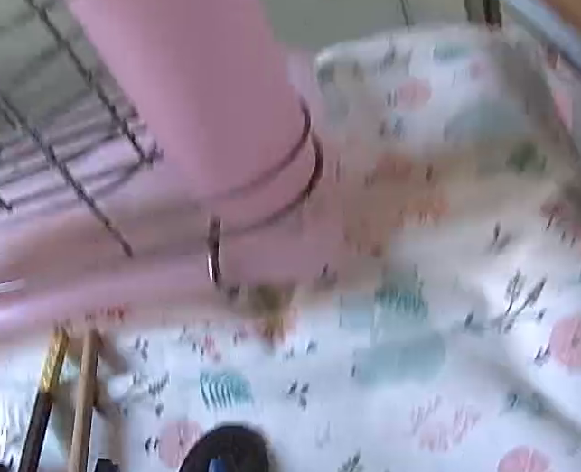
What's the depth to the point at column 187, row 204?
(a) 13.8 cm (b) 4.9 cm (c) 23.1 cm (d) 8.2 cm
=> (c) 23.1 cm
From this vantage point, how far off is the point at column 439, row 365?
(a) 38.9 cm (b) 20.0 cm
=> (b) 20.0 cm
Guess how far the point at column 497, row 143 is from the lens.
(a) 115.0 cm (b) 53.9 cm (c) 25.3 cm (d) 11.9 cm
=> (c) 25.3 cm
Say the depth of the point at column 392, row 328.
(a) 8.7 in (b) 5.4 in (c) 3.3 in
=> (a) 8.7 in
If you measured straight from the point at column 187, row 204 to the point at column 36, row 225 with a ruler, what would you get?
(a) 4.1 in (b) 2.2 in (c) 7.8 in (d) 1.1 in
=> (a) 4.1 in
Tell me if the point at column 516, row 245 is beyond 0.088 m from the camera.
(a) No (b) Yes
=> (b) Yes
